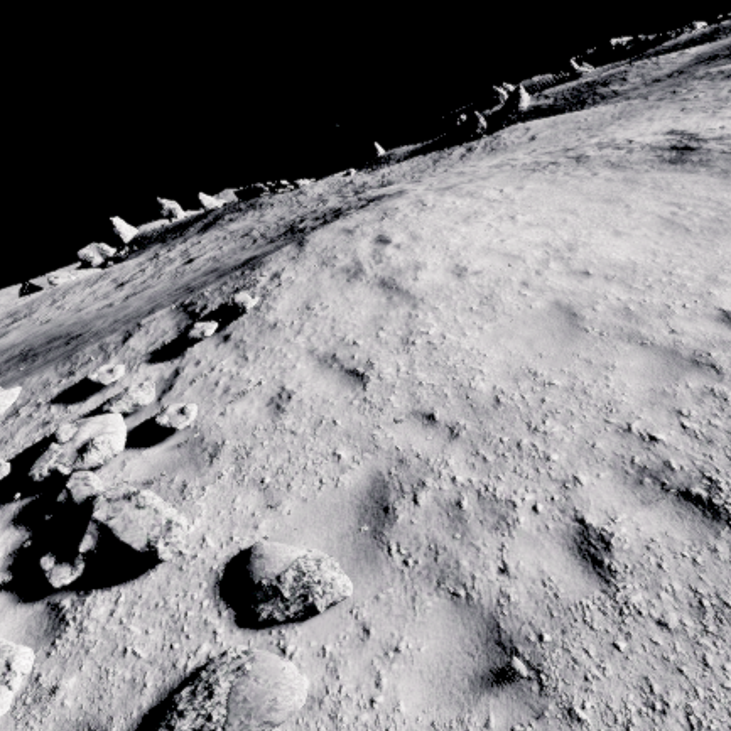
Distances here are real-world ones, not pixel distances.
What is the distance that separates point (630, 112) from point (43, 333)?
3024 cm

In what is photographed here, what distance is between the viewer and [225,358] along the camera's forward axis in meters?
8.46

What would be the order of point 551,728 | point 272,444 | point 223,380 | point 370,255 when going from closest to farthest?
point 551,728
point 272,444
point 223,380
point 370,255

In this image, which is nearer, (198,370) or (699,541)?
(699,541)

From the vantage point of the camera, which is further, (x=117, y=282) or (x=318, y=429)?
(x=117, y=282)

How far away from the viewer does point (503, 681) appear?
369 centimetres

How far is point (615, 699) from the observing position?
3.41m

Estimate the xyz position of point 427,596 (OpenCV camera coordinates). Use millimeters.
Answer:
(524, 1922, 4370)

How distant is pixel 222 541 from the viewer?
17.6 feet

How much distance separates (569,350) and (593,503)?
8.38 ft

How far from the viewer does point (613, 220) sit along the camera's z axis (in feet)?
34.7

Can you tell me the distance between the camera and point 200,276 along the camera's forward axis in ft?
55.5

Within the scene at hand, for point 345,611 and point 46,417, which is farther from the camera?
point 46,417

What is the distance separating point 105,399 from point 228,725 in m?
5.60

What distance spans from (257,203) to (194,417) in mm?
36181

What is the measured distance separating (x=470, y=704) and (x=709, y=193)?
11581 millimetres

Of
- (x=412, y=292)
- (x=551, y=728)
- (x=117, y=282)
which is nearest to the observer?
(x=551, y=728)

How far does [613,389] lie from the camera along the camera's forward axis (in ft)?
19.4

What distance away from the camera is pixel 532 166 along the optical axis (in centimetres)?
1886

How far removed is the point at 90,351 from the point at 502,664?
847cm

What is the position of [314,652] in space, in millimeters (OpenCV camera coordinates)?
(-392, 2267, 4194)

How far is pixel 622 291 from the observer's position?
776 centimetres

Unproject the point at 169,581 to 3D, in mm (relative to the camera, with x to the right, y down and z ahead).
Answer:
(-1817, 2027, 5096)
